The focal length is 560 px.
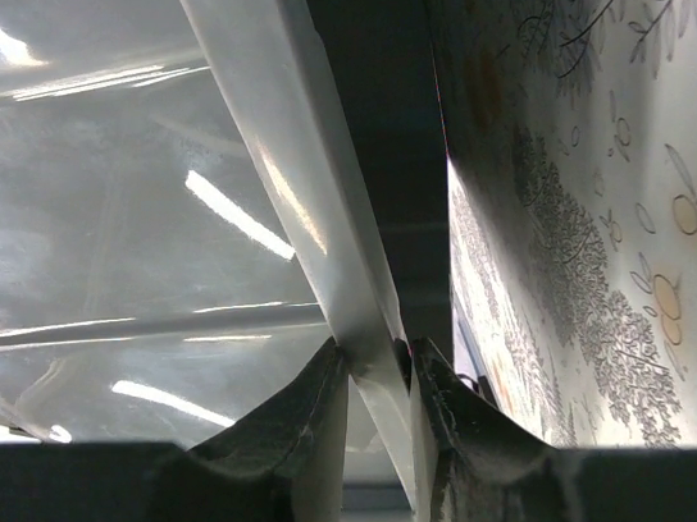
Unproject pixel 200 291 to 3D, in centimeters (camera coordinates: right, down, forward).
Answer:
(-4.3, 0.9, 16.3)

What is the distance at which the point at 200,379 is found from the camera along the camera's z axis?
0.621 feet

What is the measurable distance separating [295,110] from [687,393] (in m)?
0.105

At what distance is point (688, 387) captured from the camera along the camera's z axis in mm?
118

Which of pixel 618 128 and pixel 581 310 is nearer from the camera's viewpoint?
pixel 618 128

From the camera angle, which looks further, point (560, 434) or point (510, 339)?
point (510, 339)

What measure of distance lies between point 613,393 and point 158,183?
5.92 inches

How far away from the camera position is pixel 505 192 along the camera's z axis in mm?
263

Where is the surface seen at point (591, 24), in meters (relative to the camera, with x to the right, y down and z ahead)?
(0.055, -0.054, 0.124)

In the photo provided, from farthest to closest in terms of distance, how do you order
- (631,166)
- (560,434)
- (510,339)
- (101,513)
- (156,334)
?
(510,339) → (560,434) → (156,334) → (631,166) → (101,513)

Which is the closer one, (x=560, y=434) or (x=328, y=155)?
(x=328, y=155)

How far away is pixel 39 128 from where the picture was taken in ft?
0.451

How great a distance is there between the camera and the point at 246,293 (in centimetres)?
15.9

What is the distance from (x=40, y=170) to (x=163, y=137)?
1.48 inches

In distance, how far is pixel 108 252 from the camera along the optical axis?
159 millimetres

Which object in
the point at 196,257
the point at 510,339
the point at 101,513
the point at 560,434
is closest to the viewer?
the point at 101,513

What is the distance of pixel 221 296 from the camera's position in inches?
6.39

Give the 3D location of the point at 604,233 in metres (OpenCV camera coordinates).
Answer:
(0.070, -0.008, 0.148)

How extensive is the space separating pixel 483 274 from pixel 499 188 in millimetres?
150

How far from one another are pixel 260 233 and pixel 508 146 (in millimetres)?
135

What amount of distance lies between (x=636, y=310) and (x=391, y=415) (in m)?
0.070

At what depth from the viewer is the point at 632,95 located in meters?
0.113

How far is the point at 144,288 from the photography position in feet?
0.545
